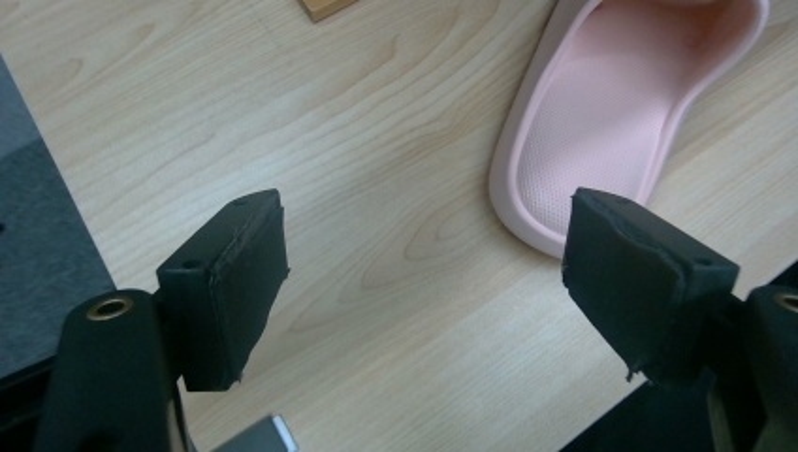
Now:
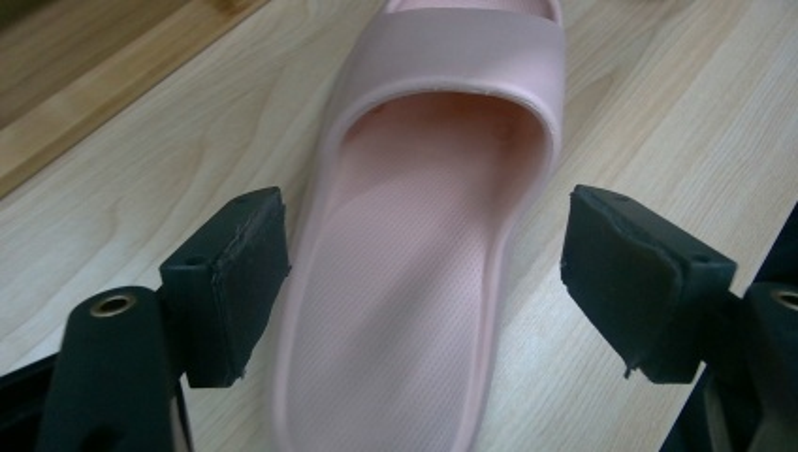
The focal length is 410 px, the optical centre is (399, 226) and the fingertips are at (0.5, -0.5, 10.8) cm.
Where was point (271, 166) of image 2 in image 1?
[505, 36]
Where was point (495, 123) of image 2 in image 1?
[687, 33]
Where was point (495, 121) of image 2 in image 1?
[687, 34]
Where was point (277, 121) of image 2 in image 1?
[513, 7]
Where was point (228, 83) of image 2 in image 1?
out of view
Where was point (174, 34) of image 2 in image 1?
out of view
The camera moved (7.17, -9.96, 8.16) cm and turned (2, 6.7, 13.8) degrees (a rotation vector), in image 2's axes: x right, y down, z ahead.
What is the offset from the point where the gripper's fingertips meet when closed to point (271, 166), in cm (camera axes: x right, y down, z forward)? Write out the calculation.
Same point in image 1: (505, 36)
Lens distortion: small
Corrected for the turn = (505, 36) rotated by (-2, -6.7, -13.8) degrees = (410, 43)
Disparity in x = 410 - 271 = 139 px
Pixels from centre = 410 - 399 = 11 px
Depth = (focal length * move right - pixels from centre * move ahead) / disparity = (410 * 7.17 - 11 * 8.16) / 139 = (2939.7 - 89.76) / 139 = 2849.94 / 139 = 20.5 cm
Right of the camera = (x - centre x) * depth / focal length = (271 - 399) * 20.5 / 410 = -6.4 cm
Down from the camera = (y - centre y) * depth / focal length = (166 - 226) * 20.5 / 410 = -3.0 cm
Offset = (right, down, depth) - fingertips = (-6.4, -3.0, 20.5) - (0.5, -0.5, 10.8) = (-6.9, -2.5, 9.7) cm
Would closing now pinch that exact spot? no
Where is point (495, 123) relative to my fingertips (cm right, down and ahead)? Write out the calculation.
Same point in image 1: (687, 33)
Lens distortion: small
Corrected for the turn = (687, 33) rotated by (-2, -6.7, -13.8) degrees = (570, 9)
Disparity in y = 9 - 123 = -114 px
Pixels from centre = 9 - 226 = -217 px
Depth = (focal length * move down - pixels from centre * move ahead) / disparity = (410 * (-9.96) - (-217) * 8.16) / (-114) = (-4083.6 - (-1770.72)) / (-114) = -2312.88 / (-114) = 20.3 cm
Right of the camera = (x - centre x) * depth / focal length = (495 - 399) * 20.3 / 410 = 4.8 cm
Down from the camera = (y - centre y) * depth / focal length = (123 - 226) * 20.3 / 410 = -5.1 cm
Offset = (right, down, depth) - fingertips = (4.8, -5.1, 20.3) - (0.5, -0.5, 10.8) = (4.3, -4.6, 9.5) cm
Would closing now pinch that exact spot? no
